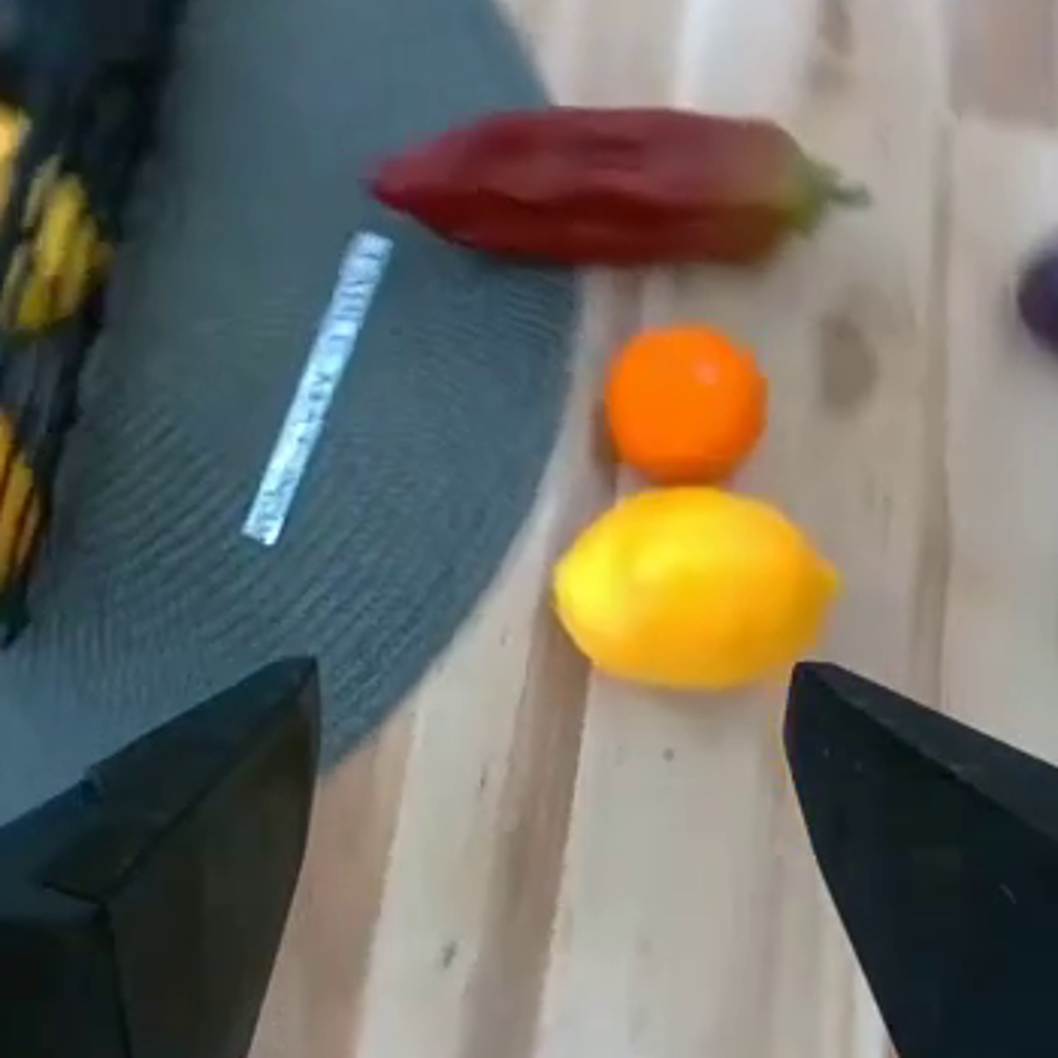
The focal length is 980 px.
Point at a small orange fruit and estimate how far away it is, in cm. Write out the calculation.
Position in the image: (684, 400)
Edge pixels: (606, 405), (766, 405)
Apparent span = 766 - 606 = 160 px
Physical span ≈ 4.2 cm
Distance = focal length × physical span / apparent span = 980 × 4.2 / 160 = 25.7 cm
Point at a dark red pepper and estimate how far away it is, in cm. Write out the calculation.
Position in the image: (606, 182)
Edge pixels: (373, 180), (853, 195)
Apparent span = √((853 - 373)² + (195 - 180)²) = 480 px
Physical span ≈ 14.1 cm
Distance = focal length × physical span / apparent span = 980 × 14.1 / 480 = 28.8 cm
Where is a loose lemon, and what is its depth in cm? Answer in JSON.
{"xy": [693, 587], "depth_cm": 22.7}
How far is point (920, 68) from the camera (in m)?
0.319
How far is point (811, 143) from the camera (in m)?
0.308
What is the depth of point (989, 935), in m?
0.073
